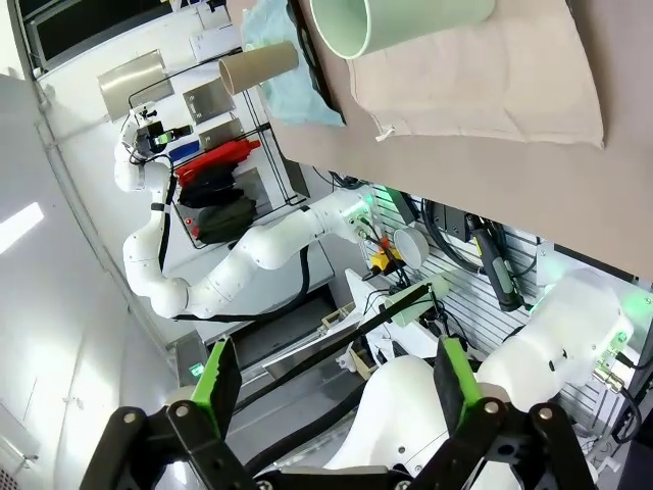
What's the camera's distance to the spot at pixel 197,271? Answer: 4.71m
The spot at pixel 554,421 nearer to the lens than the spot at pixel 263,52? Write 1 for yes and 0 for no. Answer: 1
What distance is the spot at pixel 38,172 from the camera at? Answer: 2.86m
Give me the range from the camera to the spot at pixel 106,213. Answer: 3.80m
